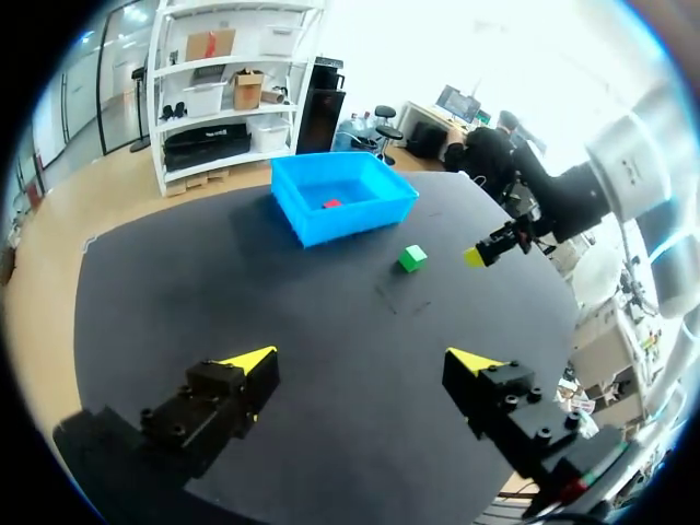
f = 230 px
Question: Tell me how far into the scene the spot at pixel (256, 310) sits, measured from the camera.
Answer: About 26.0 cm.

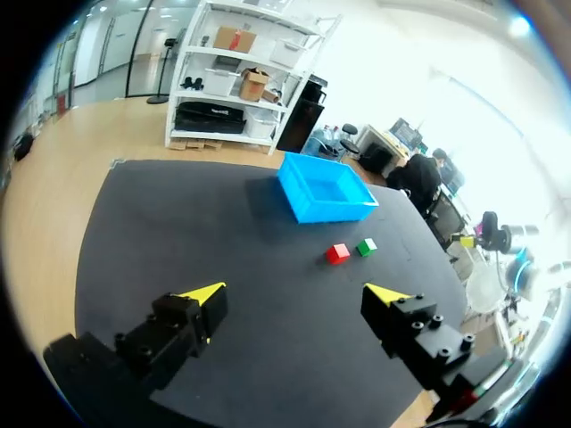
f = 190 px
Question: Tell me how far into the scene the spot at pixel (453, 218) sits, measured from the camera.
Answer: About 136.2 cm.

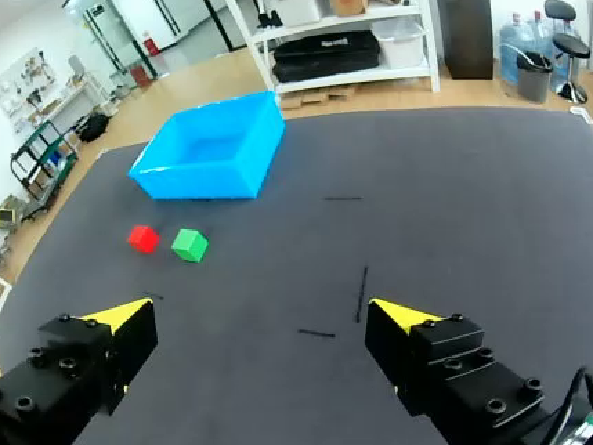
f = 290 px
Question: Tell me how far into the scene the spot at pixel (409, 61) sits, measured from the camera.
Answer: About 148.4 cm.

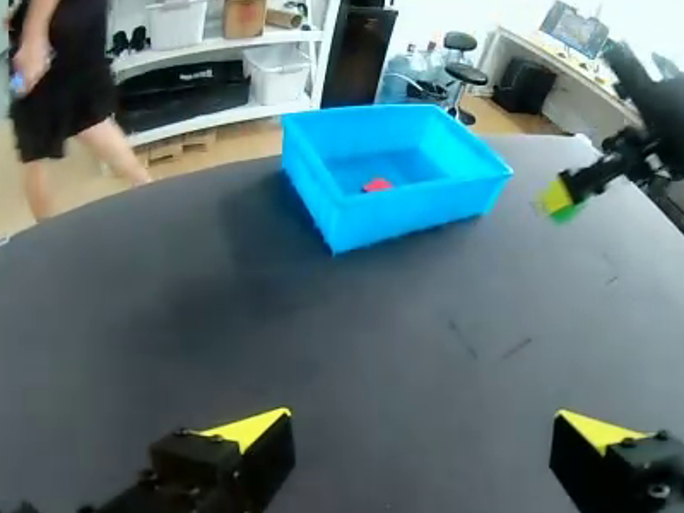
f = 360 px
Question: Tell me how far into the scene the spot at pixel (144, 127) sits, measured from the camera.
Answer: About 148.7 cm.

